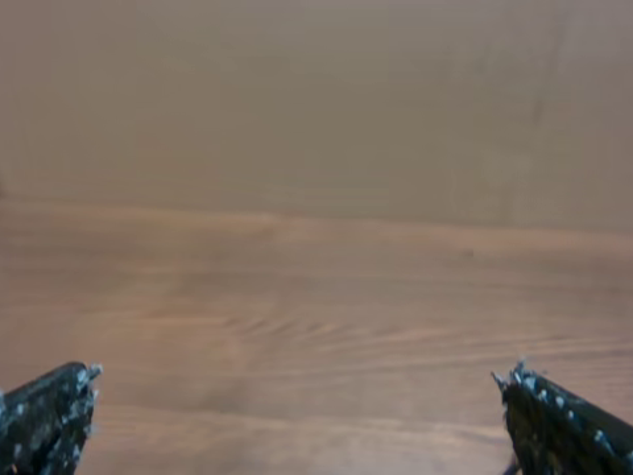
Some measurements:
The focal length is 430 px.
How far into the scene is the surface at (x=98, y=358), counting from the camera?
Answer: about 41.0 cm
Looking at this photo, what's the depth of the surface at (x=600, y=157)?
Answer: about 64.4 cm
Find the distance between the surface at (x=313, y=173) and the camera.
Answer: about 66.3 cm
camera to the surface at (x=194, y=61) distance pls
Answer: about 58.6 cm
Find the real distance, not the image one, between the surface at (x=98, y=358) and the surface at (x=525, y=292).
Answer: about 49.5 cm
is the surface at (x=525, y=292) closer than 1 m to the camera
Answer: yes
